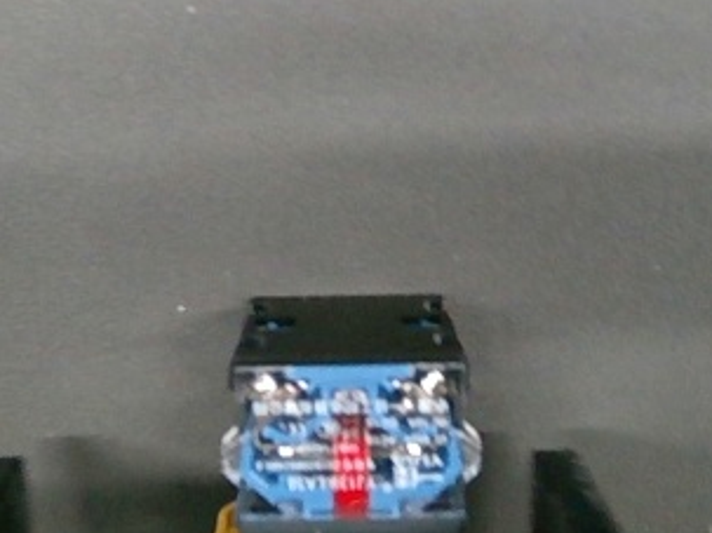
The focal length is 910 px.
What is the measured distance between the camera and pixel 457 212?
5.94 inches

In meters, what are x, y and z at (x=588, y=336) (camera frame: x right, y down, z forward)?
(0.040, 0.012, 0.158)

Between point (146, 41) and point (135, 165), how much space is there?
2.0 cm

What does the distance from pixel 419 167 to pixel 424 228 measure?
0.034ft

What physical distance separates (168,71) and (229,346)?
0.156 feet

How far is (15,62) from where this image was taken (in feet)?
0.47

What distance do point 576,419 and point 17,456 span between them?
0.322ft

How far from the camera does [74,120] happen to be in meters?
0.14

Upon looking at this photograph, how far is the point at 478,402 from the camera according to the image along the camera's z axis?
0.528ft

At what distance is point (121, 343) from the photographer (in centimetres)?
15.7

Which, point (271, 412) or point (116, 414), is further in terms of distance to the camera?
point (116, 414)

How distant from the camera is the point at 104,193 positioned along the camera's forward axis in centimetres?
14.9

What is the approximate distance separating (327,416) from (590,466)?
0.06 metres

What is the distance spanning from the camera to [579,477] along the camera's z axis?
14.3cm

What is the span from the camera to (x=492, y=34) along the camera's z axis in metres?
0.14

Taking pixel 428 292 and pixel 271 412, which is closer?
pixel 271 412

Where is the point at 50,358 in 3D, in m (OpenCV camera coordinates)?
(-0.052, 0.015, 0.157)

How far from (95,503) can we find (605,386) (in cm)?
9.2

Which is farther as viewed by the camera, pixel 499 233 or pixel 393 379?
pixel 499 233

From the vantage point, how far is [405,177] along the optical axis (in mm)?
149

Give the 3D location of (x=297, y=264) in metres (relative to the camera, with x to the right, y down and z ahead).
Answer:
(-0.010, -0.001, 0.153)
